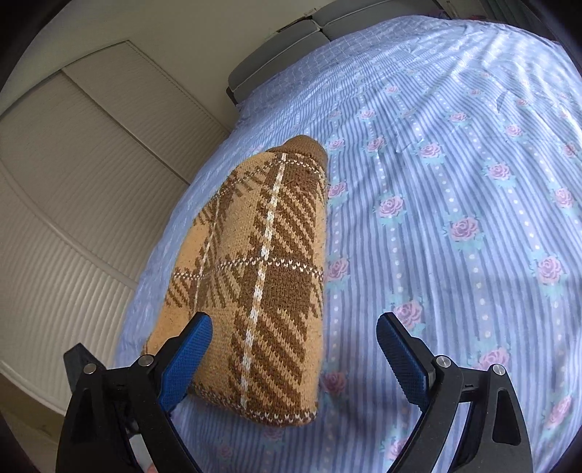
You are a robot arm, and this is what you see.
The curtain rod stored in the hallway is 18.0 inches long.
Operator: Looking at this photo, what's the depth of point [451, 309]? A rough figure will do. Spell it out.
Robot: Four inches.
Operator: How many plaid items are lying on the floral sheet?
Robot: There is one plaid item on the sheet.
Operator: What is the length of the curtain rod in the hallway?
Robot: 18.0 inches
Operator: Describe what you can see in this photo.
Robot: A soft item in brown and tan plaid lies on a light blue striped sheet with pink roses. Black gripper fingers reach in from the bottom edge. A beige panel with fine ridges is on the left.
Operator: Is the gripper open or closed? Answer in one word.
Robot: Open
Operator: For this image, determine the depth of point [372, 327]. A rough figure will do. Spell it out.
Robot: Five inches.
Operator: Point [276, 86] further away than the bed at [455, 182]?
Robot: Yes.
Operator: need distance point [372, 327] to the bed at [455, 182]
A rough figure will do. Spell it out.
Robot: Five inches.
